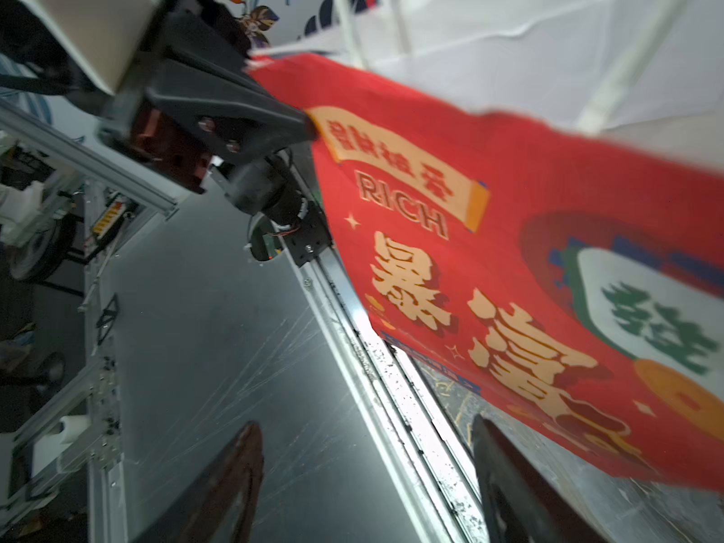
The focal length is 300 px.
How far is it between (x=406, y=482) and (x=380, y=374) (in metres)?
0.112

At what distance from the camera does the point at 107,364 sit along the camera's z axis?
1.987ft

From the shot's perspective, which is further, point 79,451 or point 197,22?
point 79,451

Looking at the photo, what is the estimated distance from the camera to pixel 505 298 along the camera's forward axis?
0.459 ft

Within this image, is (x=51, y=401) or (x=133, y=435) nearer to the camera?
(x=133, y=435)

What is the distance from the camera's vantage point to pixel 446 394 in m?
0.351

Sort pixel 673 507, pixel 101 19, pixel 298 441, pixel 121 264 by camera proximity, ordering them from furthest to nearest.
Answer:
pixel 121 264 > pixel 298 441 > pixel 673 507 > pixel 101 19

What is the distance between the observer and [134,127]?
6.24 inches

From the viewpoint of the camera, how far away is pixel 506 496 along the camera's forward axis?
0.074 metres

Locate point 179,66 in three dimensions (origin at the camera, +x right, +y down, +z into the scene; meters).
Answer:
(-0.092, -0.097, 0.155)

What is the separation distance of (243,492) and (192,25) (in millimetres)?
195

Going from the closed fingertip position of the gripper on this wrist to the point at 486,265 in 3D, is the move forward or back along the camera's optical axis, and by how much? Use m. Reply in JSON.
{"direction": "forward", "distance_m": 0.036}

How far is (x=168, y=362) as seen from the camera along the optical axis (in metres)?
0.555

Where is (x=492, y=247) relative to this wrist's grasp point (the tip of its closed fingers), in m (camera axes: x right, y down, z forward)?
(0.049, -0.058, 0.024)

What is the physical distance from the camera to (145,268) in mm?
675

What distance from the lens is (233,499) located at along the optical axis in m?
0.079

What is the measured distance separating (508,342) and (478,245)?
0.069 meters

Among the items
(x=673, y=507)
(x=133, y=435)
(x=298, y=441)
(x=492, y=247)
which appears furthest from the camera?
(x=133, y=435)

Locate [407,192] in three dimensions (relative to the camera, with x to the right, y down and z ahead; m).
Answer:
(0.020, -0.032, 0.130)

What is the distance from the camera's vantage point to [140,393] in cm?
55.9

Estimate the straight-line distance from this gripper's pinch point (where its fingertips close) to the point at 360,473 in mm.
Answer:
317

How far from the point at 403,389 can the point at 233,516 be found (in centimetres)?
31.2

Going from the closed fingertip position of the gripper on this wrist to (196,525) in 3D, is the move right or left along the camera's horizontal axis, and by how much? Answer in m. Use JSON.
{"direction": "left", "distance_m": 0.036}

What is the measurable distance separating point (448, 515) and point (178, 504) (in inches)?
13.26

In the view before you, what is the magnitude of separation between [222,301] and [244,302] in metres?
0.052

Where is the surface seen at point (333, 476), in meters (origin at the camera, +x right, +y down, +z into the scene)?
(-0.034, 0.231, 0.373)

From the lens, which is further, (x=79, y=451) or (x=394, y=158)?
(x=79, y=451)
